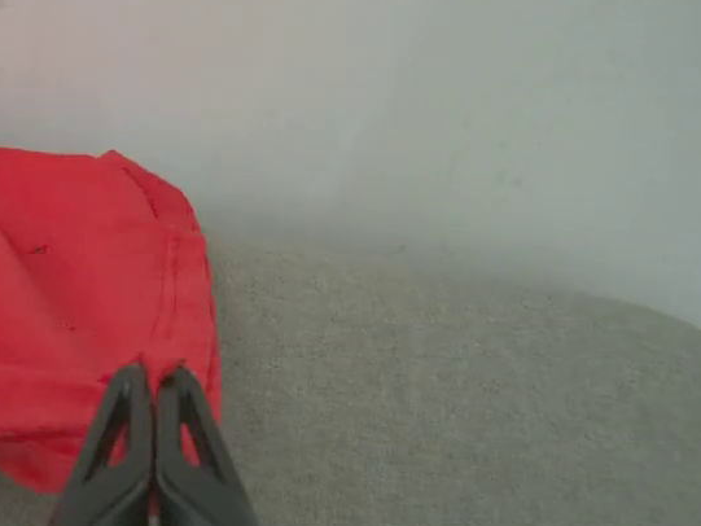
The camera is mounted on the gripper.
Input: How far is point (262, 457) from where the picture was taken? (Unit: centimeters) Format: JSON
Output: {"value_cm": 23.6}
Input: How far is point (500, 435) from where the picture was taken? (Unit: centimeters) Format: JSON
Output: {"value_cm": 28.9}
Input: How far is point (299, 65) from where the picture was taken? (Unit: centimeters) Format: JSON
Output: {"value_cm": 36.4}
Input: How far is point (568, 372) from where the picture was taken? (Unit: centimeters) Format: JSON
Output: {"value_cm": 33.8}
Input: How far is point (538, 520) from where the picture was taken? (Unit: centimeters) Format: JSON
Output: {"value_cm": 26.5}
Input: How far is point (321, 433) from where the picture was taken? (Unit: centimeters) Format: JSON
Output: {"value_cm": 25.4}
